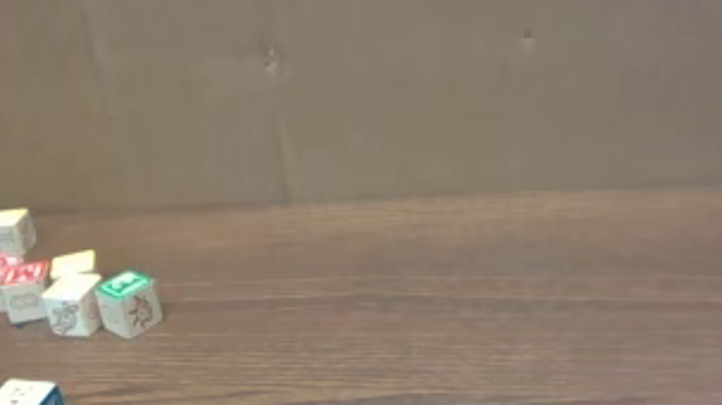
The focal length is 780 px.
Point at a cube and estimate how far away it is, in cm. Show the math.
Location: (129, 294)
Edges: (117, 275), (140, 332)
Span in the image = sqrt((140 - 117)^2 + (332 - 275)^2) = 61 px
Physical span ≈ 4.0 cm
Depth = focal length * physical span / span in the image = 780 * 4.0 / 61 = 51.1 cm
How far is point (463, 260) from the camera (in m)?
0.52
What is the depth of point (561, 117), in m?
0.57
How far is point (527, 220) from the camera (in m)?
0.56
